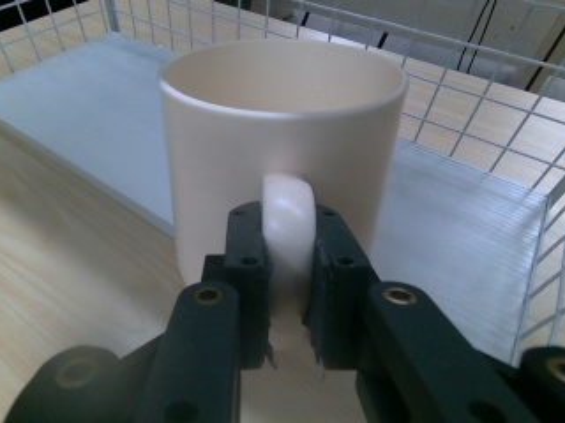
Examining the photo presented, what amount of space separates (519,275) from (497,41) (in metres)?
1.283

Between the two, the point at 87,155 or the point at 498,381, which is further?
the point at 87,155

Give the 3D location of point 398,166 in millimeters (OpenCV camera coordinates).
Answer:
(74, -29, 258)

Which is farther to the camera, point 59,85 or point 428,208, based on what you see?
point 59,85

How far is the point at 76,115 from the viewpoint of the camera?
0.271 metres

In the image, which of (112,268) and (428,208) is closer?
(112,268)

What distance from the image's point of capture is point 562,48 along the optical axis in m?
1.162

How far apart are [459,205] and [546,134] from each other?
0.485 ft

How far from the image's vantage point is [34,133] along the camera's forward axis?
9.97 inches

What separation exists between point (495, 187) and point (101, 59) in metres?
0.331

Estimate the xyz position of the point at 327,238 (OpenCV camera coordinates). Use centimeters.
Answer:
(1.0, 0.6, 8.6)

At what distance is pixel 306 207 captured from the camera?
0.285 ft

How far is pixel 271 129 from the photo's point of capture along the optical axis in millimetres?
91

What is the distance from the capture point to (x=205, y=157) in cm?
10.4

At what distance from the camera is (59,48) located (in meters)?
0.368

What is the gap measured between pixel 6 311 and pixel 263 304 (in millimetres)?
171

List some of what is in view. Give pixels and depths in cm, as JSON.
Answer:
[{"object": "cream mug", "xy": [283, 133], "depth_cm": 9.2}]

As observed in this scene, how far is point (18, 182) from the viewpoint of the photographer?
23.9 centimetres
